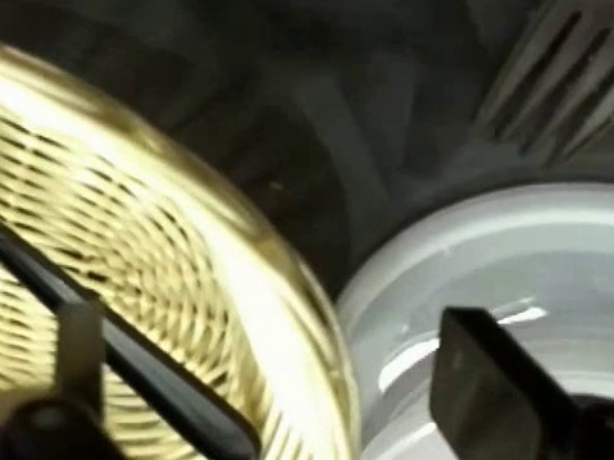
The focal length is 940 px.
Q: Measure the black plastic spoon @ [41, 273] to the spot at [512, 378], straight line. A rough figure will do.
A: about 5 inches
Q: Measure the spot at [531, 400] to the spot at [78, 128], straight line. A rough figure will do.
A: about 4 inches
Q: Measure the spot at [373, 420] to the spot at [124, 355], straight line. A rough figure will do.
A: about 3 inches
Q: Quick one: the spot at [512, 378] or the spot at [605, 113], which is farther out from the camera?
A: the spot at [605, 113]
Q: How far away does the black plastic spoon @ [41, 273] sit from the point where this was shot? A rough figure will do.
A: about 9 inches
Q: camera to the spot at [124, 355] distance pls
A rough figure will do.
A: about 8 inches
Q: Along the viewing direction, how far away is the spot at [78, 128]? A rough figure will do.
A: about 7 inches
